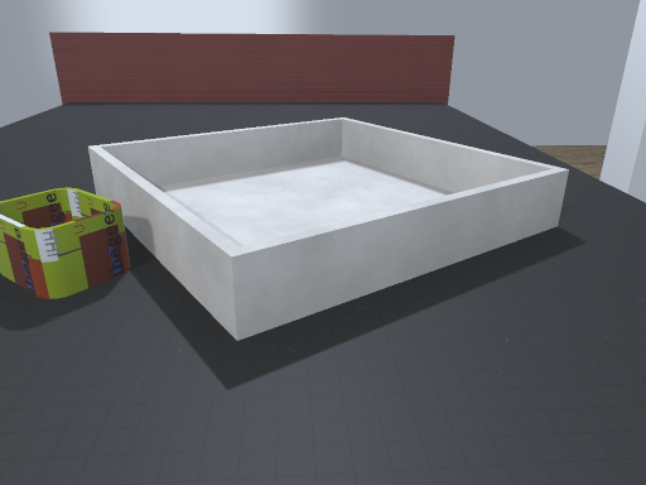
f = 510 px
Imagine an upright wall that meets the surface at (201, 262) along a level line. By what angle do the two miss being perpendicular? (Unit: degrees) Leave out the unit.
90
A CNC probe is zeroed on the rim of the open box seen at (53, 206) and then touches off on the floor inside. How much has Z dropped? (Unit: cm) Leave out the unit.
3.7
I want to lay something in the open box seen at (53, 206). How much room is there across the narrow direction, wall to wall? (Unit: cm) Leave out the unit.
4.9
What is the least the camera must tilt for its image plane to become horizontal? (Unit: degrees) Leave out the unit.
67
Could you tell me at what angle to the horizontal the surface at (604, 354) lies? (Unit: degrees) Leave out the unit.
0
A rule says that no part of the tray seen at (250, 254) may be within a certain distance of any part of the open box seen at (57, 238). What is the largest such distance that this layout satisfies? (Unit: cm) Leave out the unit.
1.7
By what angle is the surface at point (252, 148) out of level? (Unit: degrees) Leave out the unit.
90
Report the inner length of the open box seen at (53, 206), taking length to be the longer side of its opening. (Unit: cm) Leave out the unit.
6.1
